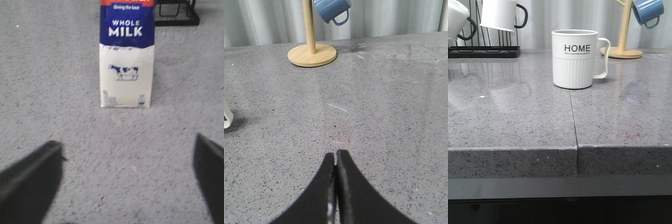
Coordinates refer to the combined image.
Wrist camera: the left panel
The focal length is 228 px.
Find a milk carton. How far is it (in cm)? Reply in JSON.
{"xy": [126, 60], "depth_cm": 27.8}
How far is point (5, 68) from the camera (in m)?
0.414
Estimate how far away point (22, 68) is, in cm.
41.6
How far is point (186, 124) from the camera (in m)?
0.326
